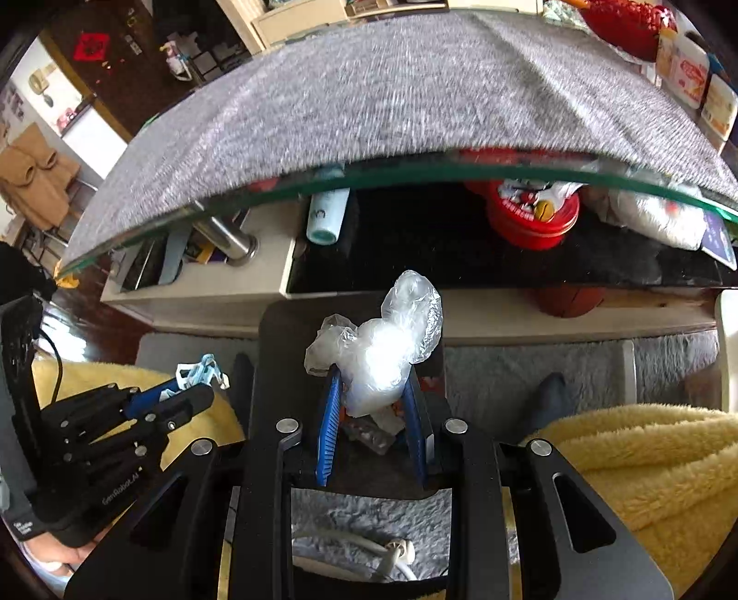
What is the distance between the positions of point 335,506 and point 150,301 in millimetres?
500

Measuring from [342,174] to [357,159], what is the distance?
0.011m

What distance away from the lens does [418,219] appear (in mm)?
317

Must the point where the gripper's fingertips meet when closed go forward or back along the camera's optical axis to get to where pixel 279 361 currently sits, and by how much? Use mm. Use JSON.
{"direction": "forward", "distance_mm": 150}

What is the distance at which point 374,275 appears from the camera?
305 millimetres

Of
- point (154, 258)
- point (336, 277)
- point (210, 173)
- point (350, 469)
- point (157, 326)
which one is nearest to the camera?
point (210, 173)

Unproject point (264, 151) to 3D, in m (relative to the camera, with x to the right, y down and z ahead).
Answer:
(-0.068, -0.100, 0.160)

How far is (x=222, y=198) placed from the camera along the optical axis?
0.517ft

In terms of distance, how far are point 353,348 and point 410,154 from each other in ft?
0.313

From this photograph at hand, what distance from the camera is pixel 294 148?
0.491 ft

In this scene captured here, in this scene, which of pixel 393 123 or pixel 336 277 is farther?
pixel 336 277

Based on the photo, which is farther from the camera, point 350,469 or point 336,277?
point 336,277

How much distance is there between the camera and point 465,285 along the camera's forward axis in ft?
0.901

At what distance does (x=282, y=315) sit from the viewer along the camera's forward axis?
29.8cm

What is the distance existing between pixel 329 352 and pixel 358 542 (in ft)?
1.303

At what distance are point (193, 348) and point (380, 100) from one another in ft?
2.239

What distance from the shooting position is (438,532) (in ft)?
1.127

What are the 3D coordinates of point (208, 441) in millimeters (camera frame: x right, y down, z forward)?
(-47, 40, 66)

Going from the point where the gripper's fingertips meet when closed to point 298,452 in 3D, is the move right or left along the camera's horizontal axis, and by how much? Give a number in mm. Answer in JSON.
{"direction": "left", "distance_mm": 21}

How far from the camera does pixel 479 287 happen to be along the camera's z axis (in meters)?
0.273

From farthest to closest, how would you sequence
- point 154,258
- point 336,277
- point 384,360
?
point 154,258
point 336,277
point 384,360

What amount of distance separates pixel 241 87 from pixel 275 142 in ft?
0.708

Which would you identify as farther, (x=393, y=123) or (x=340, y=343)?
(x=393, y=123)

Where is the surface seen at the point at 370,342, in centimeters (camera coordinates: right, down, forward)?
(0.1, 1.4, 10.5)

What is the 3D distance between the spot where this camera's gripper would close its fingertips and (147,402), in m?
0.145

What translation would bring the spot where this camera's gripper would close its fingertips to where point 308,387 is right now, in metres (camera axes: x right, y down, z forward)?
(-0.059, 0.044, 0.133)

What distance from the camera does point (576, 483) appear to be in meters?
0.047
